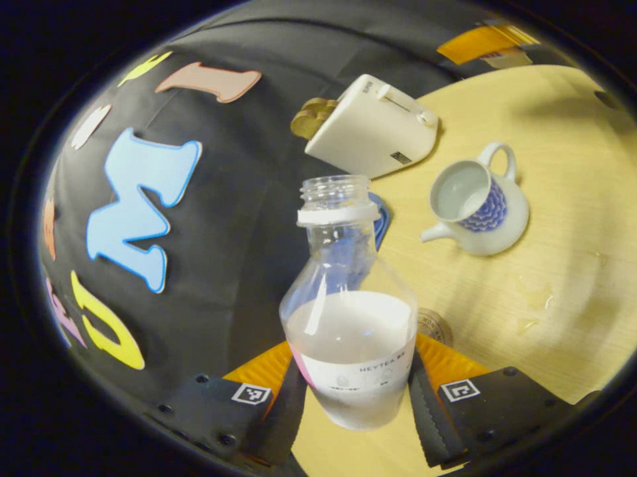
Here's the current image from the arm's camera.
distance from camera to the tilted bottle at x=346, y=291? No need to be exact.
around 3 inches
Now find how far the tilted bottle at x=346, y=291 is from pixel x=272, y=122. No need to be exact.
around 18 inches
Which one is more in the foreground, pixel x=181, y=205 or pixel x=239, y=350?
pixel x=181, y=205
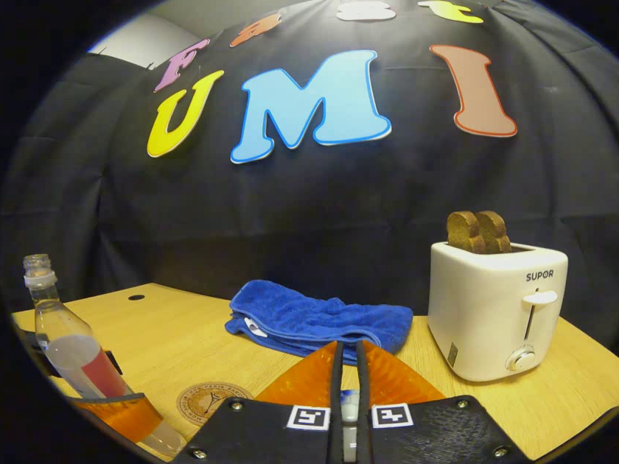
distance from camera to the round brown coaster at x=209, y=398? No need to be exact.
around 7 inches
Now find how far the folded blue towel at x=316, y=324 is from pixel x=508, y=199. No need to be exact.
around 17 inches
Which one is more in the foreground, the table at x=169, y=331 or the white toaster at x=497, y=309?
the white toaster
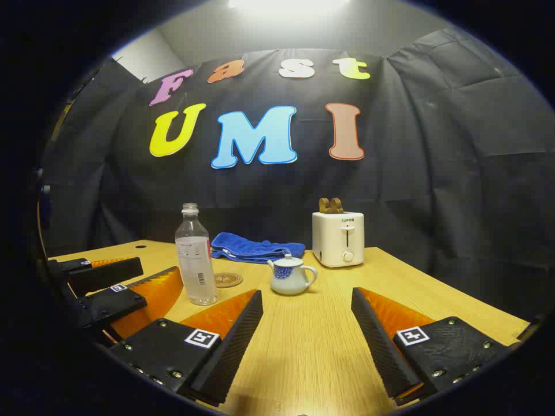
distance from camera to the teapot at x=291, y=277? No need to be exact.
around 14 inches
Now find how far pixel x=295, y=265 is from the teapot at x=291, y=277. No need to be exact.
around 1 inch
Which one is more in the foreground, pixel x=176, y=263 or pixel x=357, y=83?
pixel x=176, y=263
